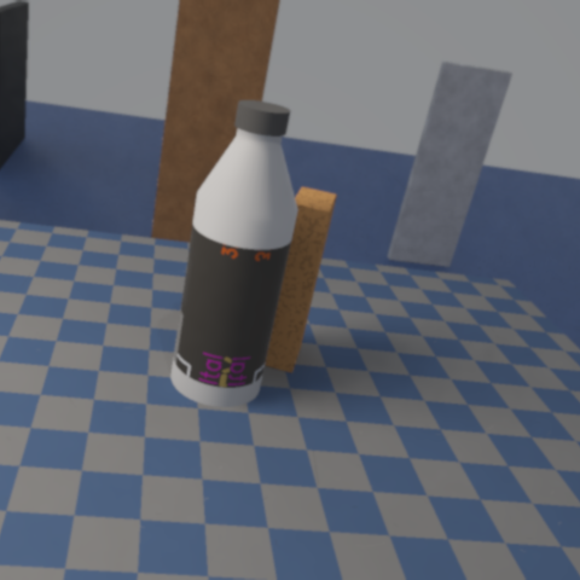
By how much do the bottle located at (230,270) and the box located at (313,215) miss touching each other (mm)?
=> 11 millimeters
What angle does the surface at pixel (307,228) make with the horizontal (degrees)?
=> 90 deg
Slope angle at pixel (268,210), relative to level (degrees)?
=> 65 deg
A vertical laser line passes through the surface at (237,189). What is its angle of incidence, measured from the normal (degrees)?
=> 64 deg
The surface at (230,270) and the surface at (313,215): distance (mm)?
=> 78 millimeters
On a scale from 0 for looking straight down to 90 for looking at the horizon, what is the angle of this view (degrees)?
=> 66 deg
